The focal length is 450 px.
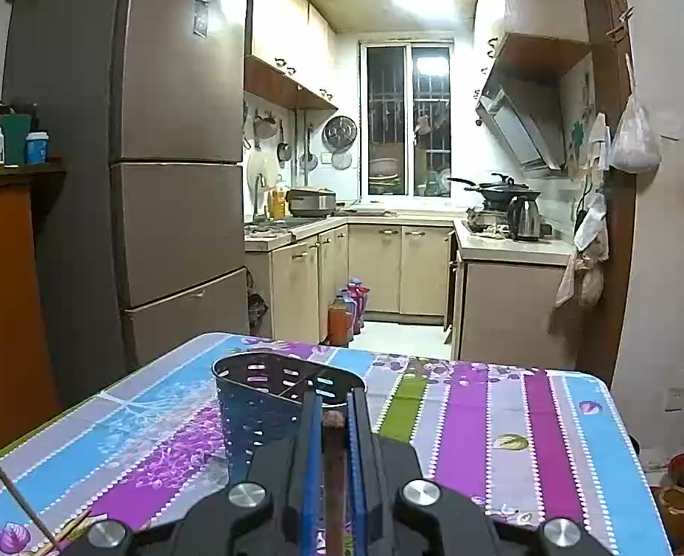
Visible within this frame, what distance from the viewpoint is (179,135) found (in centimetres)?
111.6

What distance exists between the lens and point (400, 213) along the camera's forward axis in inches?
131.17

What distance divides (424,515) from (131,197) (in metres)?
1.068

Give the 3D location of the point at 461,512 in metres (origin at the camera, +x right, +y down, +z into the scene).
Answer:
(0.019, 0.037, 0.064)

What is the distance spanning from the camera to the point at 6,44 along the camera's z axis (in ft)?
3.367

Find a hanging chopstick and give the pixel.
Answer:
(334,549)

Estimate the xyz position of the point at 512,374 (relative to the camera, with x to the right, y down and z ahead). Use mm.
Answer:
(293, 162, 722)

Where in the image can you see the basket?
(259,409)

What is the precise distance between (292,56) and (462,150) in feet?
5.453

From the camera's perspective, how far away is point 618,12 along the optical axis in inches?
45.11

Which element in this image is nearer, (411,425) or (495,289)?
(411,425)

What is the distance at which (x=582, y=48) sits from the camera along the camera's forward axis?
1514 mm

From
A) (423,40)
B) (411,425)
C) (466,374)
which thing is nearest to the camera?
(411,425)

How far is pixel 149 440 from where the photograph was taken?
1.701ft

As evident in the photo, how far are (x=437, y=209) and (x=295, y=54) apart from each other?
1.611 meters

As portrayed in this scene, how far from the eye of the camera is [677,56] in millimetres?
1126

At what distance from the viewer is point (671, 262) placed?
4.195 feet

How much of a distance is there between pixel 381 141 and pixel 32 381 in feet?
10.641

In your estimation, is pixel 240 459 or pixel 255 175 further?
pixel 255 175
